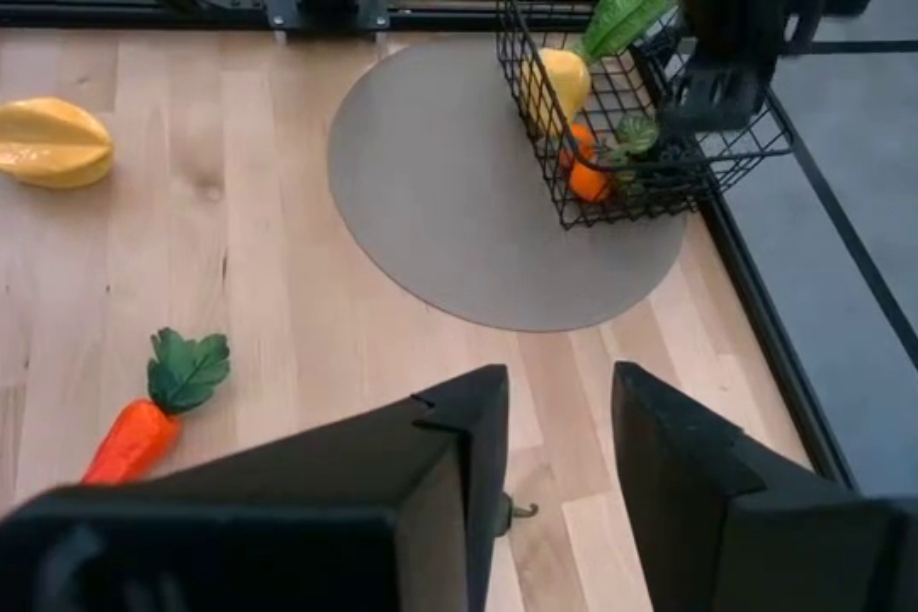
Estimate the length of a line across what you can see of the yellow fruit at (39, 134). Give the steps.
Actual size ~ 6.7 cm
Endpoints: (39, 99), (39, 184)
Size in the image = 184 - 99 = 85 px
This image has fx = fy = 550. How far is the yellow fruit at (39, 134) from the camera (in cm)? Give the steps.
Depth = focal length * actual size / size in the image = 550 * 6.7 / 85 = 43.4 cm
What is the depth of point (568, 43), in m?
0.682
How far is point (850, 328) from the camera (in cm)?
165.5
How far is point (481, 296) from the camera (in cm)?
50.2
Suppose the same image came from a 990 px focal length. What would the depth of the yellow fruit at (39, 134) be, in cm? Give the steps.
Depth = focal length * actual size / size in the image = 990 * 6.7 / 85 = 78.0 cm
